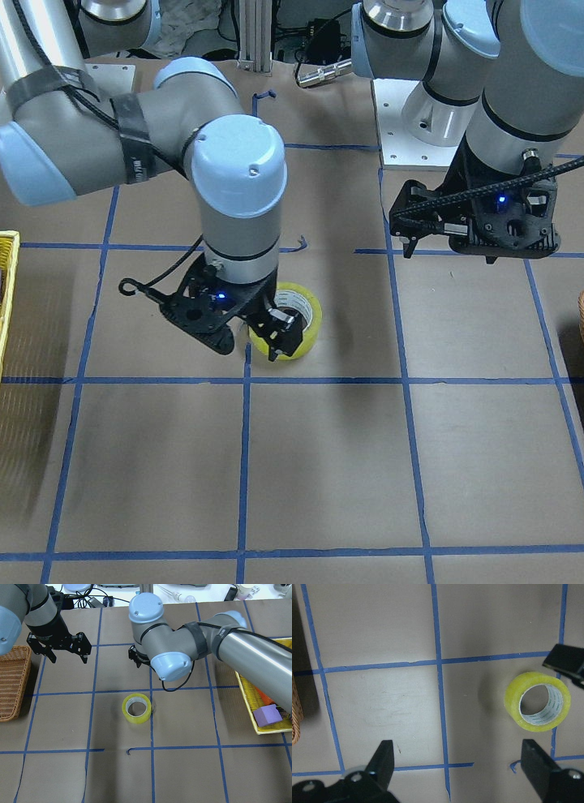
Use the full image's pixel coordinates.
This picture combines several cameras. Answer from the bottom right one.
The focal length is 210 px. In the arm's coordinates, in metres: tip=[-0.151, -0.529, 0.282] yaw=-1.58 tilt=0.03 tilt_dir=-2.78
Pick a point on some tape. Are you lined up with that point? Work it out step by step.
Tape: at (537, 701)
Spot straight below the gripper: (448, 679)
Gap right in the picture: about 0.187 m
Gap up in the picture: about -0.053 m
Picture right, in the arm's axes = (cos(yaw), sin(yaw)) = (cos(-1.58), sin(-1.58)) = (-0.009, -1.000)
Picture up, in the arm's axes = (-sin(yaw), cos(yaw)) = (1.000, -0.009)
Move = gap right * picture right + gap up * picture up = 0.187 * (-0.009, -1.000) + (-0.053) * (1.000, -0.009) = (-0.055, -0.187) m
Goal = tip + move = (-0.151, -0.529) + (-0.055, -0.187) = (-0.206, -0.716) m
Distance to move = sqrt((-0.055)^2 + (-0.187)^2) = 0.195 m
Lined up (within 0.02 m)? 0.195 >= 0.02, so no
